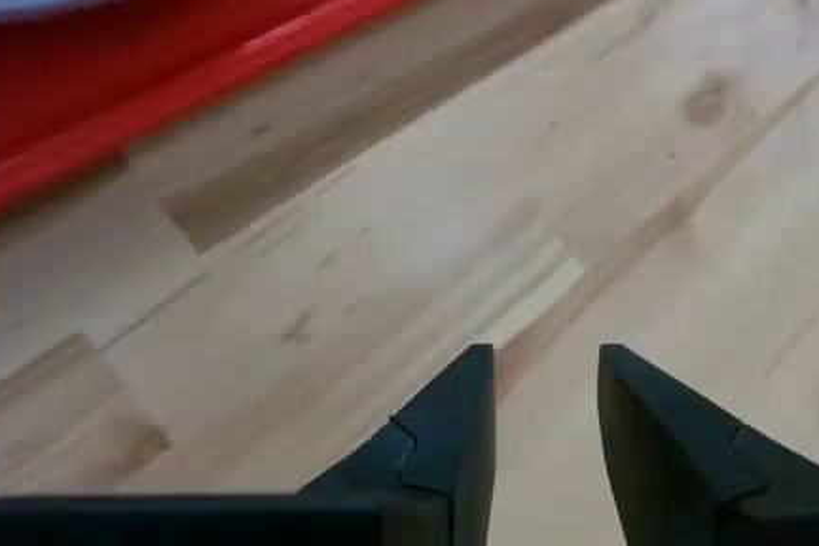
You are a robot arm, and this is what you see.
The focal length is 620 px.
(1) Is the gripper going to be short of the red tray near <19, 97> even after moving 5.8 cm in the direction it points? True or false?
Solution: true
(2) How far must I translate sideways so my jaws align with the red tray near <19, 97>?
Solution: 15.5 cm left
